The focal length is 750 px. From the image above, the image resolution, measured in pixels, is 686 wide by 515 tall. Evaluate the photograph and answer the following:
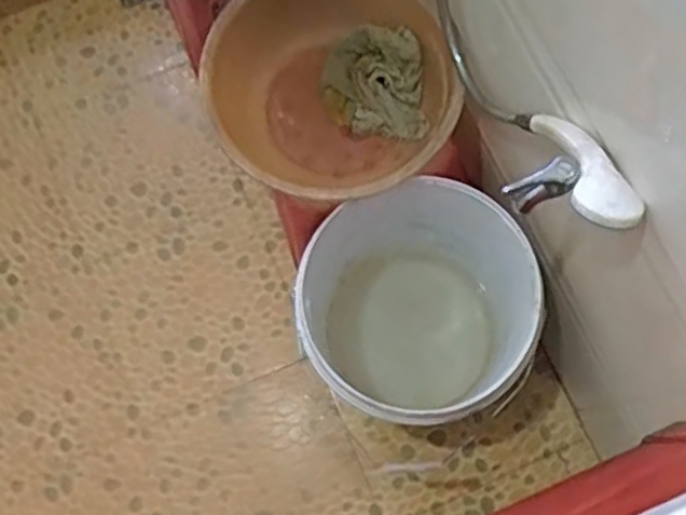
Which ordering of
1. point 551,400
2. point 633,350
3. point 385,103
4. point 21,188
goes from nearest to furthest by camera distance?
1. point 633,350
2. point 385,103
3. point 551,400
4. point 21,188

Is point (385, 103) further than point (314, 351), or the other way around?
point (385, 103)

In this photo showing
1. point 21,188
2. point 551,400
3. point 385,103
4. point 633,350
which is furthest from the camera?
point 21,188

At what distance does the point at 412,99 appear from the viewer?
3.438ft

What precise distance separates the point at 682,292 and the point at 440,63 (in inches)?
18.37

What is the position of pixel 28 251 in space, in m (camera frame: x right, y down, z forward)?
(-0.552, -0.011, 1.340)

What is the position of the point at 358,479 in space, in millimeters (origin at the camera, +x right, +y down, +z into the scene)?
(26, 359, 1207)

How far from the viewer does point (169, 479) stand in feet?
4.010

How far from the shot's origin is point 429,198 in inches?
41.47

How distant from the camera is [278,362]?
1.260 meters

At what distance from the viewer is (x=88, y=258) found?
1353mm

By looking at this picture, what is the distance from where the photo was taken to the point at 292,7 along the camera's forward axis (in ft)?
3.378

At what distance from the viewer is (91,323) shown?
1.301 m

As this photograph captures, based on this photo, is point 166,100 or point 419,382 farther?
point 166,100

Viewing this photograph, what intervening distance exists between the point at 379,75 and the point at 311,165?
0.163m

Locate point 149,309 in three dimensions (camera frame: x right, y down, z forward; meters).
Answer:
(-0.330, 0.089, 1.293)

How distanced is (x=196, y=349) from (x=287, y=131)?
1.428 ft

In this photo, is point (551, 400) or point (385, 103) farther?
point (551, 400)

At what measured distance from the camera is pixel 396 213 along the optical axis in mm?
1058

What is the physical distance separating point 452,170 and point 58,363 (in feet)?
2.470

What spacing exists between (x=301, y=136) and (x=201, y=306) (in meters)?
0.397

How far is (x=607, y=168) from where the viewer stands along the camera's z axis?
2.162 feet

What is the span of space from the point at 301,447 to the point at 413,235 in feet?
1.337
